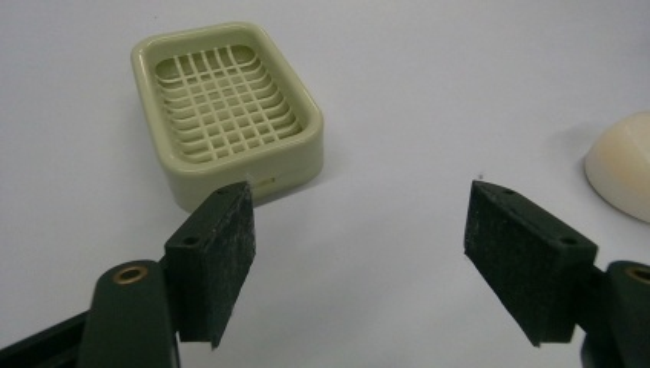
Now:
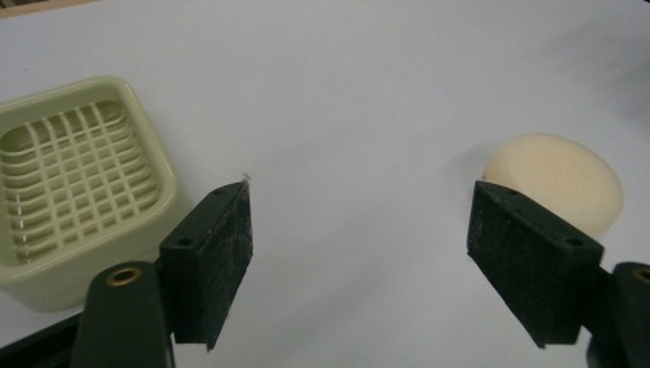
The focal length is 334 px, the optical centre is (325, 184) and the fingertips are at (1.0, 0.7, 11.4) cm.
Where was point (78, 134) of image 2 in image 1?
[217, 71]
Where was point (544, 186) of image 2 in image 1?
out of view
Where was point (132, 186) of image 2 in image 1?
[270, 118]
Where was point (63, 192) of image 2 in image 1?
[211, 116]
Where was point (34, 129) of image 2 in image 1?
[180, 63]
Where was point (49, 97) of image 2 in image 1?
[195, 35]
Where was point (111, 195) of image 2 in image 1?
[252, 123]
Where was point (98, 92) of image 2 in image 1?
[235, 36]
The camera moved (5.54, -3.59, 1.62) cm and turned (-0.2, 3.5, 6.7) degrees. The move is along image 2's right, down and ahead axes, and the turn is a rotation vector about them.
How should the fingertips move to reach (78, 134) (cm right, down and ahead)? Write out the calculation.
In image 1: (217, 71)
Lens distortion: small
Without the rotation = (217, 71) rotated by (0.2, -3.5, -6.7) degrees = (181, 82)
Shift in x = 181 − 78 = 103 px
Pixels from centre = 181 − 325 = -144 px
Depth = (focal length × move right − pixels from centre × move ahead) / shift = (334 × 5.54 − (-144) × 1.62) / 103 = (1850.36 − (-233.28)) / 103 = 2083.64 / 103 = 20.2 cm
Right of the camera ≈ -15.1 cm
Down from the camera ≈ -3.1 cm
From the fingertips = (right, down, depth) − fingertips = (-15.1, -3.1, 20.2) − (1.0, 0.7, 11.4) = (-16.1, -3.8, 8.8) cm
Would closing now pinch that exact spot? no
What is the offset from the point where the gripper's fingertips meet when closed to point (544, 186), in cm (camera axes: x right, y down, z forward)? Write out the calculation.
In image 1: out of view, so can't triangulate
Depth ≈ 17.0 cm
Right of the camera ≈ 11.3 cm
Down from the camera ≈ 0.1 cm
From the fingertips = (right, down, depth) − fingertips = (11.3, 0.1, 17.0) − (1.0, 0.7, 11.4) = (10.3, -0.6, 5.6) cm
Would closing now pinch that exact spot? no
